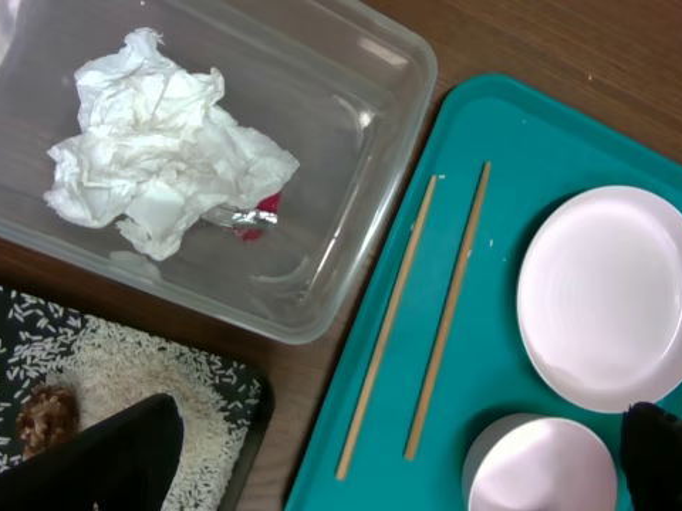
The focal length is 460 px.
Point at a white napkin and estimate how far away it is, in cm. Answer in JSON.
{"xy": [164, 161], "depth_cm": 26.8}
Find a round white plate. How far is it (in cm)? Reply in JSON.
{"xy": [615, 300], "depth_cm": 39.4}
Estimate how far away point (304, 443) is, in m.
0.339
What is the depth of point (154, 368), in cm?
31.2
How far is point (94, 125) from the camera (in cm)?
26.6
